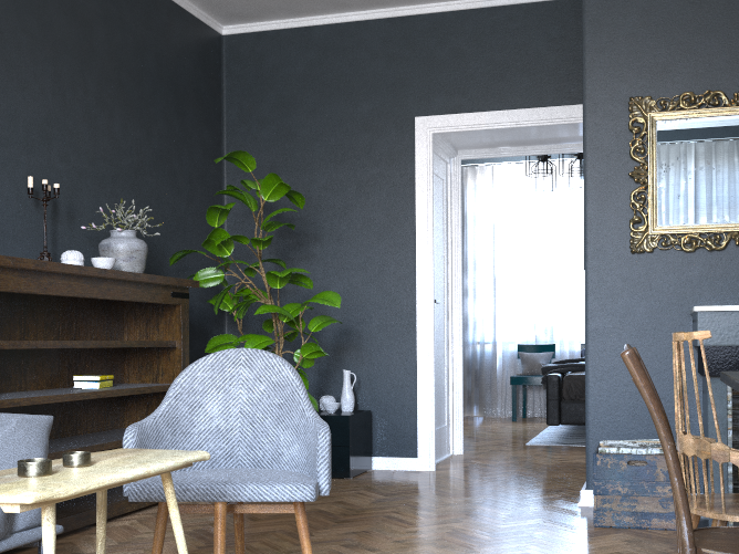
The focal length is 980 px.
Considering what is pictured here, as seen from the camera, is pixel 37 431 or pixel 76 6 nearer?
pixel 37 431

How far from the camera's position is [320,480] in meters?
2.98

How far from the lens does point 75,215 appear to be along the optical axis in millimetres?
5052

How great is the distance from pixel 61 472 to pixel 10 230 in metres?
2.68

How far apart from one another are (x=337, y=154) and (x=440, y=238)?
98 cm

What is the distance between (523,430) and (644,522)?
15.8 feet

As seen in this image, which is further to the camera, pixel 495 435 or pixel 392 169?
pixel 495 435

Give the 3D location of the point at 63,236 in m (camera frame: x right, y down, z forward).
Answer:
(-1.53, -0.20, 4.94)

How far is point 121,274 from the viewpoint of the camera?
4.56 meters

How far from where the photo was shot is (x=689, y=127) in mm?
4821

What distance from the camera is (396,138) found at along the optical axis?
6.46 metres

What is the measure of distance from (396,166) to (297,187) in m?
0.70

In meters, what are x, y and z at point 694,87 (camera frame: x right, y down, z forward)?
(1.58, -0.92, 4.85)

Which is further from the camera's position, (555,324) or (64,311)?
(555,324)

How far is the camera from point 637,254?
16.0 ft

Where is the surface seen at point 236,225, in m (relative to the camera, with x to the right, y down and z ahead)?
(-0.91, -0.35, 6.74)

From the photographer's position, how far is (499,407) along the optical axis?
10.7 m

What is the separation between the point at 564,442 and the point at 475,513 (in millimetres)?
3388

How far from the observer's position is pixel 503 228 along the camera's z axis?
10.8m

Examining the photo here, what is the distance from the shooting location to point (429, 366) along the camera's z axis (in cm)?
627

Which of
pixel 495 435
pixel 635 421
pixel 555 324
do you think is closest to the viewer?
pixel 635 421

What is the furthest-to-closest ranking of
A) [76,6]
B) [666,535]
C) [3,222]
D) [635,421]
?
[76,6], [635,421], [3,222], [666,535]

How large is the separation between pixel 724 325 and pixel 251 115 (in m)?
3.71
